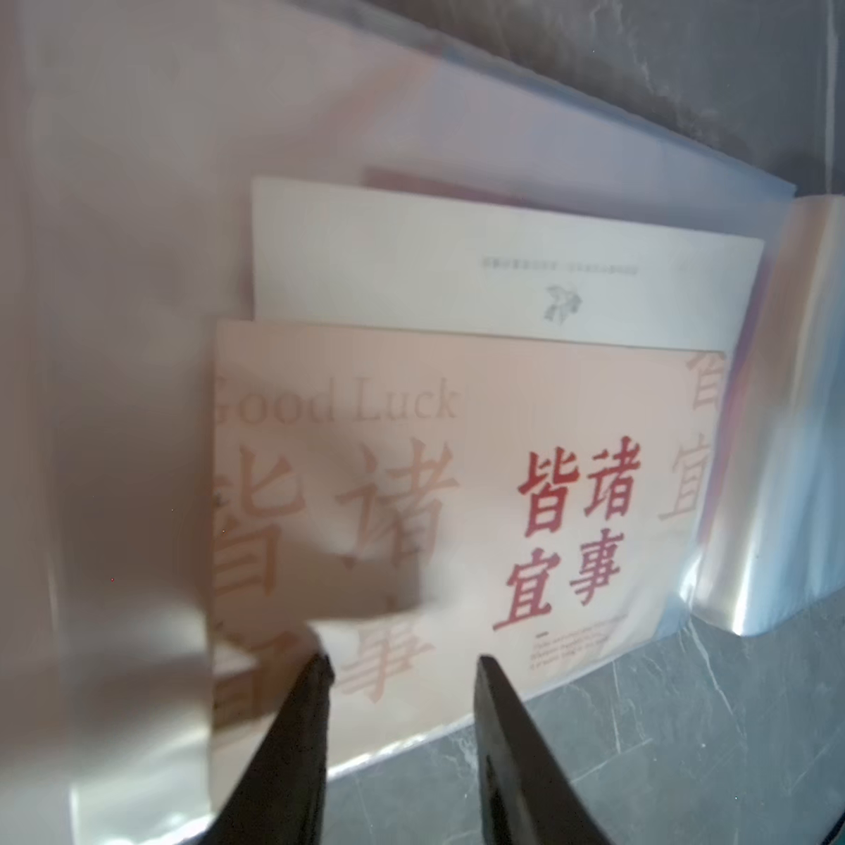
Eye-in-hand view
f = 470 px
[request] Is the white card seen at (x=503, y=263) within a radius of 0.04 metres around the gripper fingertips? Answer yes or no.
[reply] no
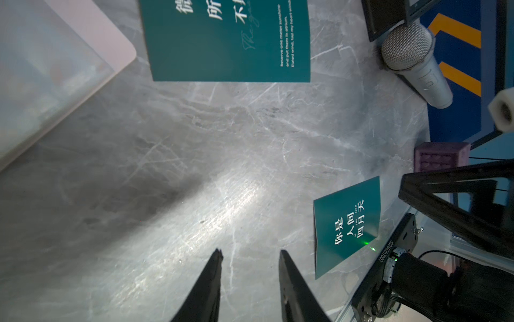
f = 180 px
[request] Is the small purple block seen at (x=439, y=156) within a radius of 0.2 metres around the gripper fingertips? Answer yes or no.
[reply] no
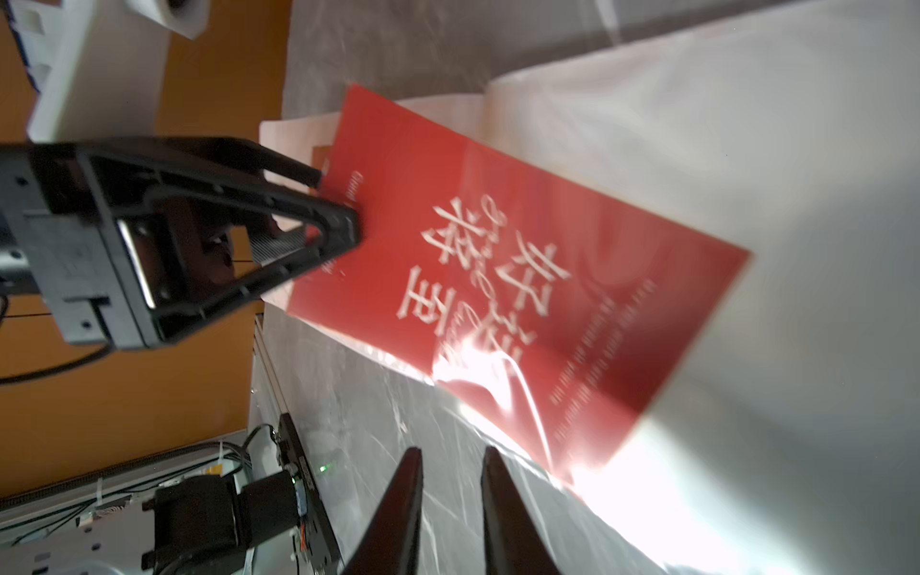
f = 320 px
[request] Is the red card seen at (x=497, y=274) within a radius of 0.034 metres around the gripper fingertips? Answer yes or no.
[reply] no
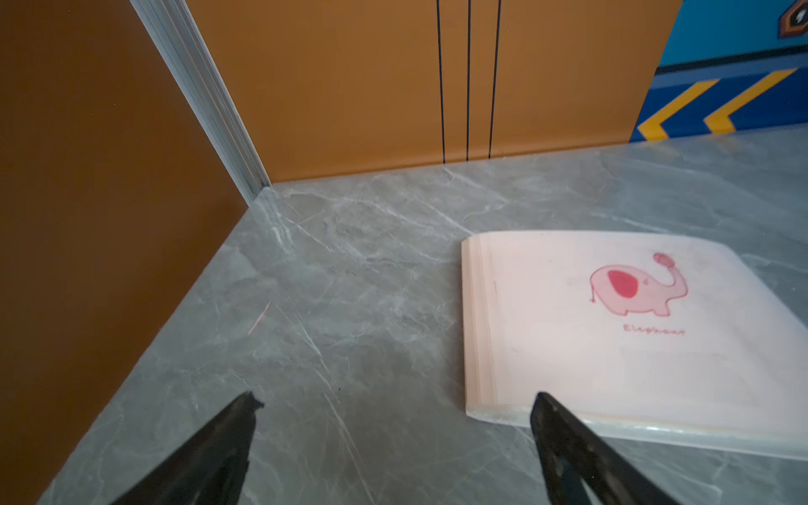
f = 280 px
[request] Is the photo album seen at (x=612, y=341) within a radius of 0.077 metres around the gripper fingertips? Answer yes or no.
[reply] no
